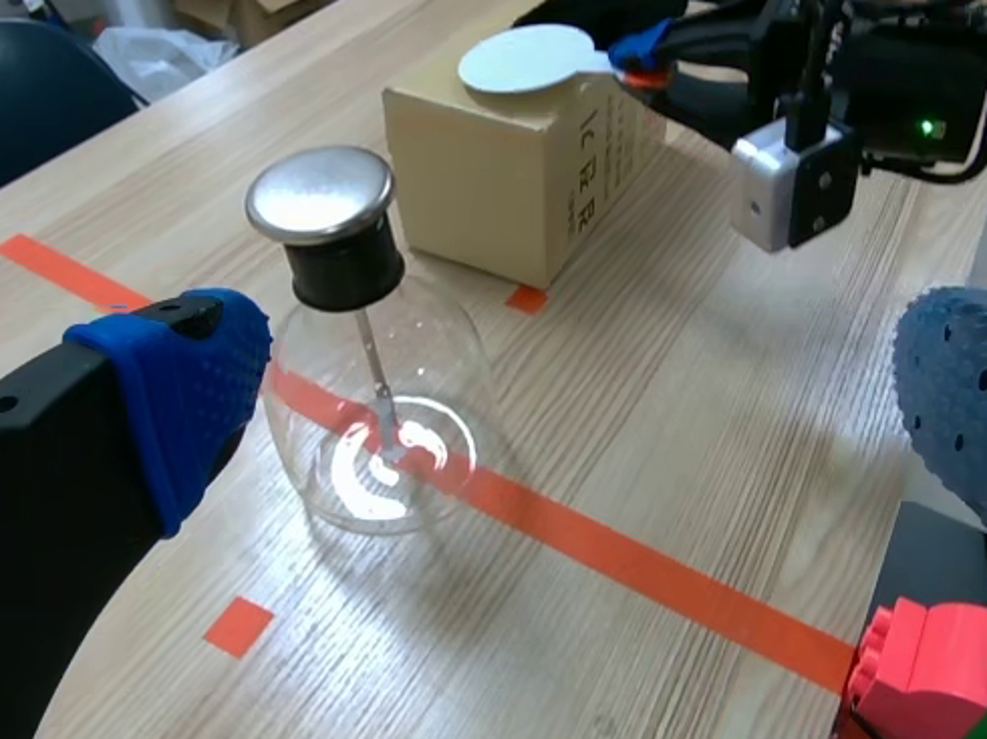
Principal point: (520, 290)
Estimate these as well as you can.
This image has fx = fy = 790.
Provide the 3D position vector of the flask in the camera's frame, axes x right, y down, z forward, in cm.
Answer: (-5.2, 3.5, 28.9)
